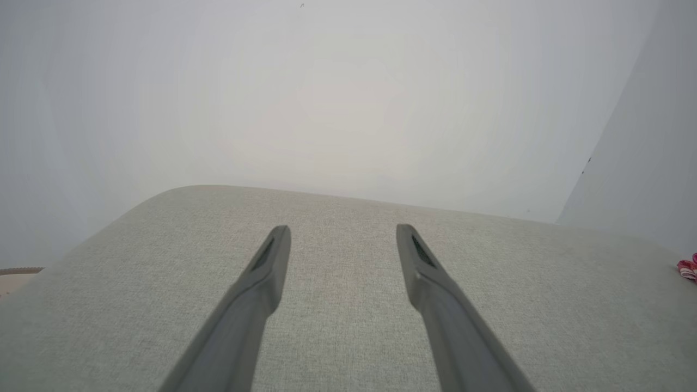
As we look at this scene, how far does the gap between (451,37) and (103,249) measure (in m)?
0.71

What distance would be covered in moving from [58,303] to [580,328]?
54.8 cm

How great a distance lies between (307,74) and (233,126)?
0.22 meters

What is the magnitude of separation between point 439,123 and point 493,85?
147 millimetres

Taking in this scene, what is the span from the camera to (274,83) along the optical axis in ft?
1.99

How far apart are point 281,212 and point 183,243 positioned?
0.481 feet

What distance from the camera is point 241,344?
0.06m

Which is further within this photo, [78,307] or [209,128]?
[209,128]

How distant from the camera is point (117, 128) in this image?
640 mm

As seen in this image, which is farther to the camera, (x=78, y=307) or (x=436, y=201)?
(x=436, y=201)

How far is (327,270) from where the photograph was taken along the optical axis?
0.32 m

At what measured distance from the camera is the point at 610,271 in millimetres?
387

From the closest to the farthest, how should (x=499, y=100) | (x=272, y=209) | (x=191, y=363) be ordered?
(x=191, y=363) → (x=272, y=209) → (x=499, y=100)

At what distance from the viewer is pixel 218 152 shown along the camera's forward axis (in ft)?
2.20

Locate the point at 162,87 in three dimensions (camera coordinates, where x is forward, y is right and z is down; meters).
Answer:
(0.604, -0.435, -0.227)

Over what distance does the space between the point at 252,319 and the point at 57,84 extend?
0.89m

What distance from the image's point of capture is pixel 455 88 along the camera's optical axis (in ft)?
2.03

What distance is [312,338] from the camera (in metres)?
0.24

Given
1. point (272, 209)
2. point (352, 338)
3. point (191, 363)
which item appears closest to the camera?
point (191, 363)

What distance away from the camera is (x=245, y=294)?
7.4 cm

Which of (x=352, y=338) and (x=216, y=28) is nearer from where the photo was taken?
(x=352, y=338)

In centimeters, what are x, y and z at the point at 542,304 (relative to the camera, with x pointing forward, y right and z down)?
(30.4, 22.6, 14.1)

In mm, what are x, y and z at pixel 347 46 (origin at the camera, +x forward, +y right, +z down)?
(574, -4, -302)
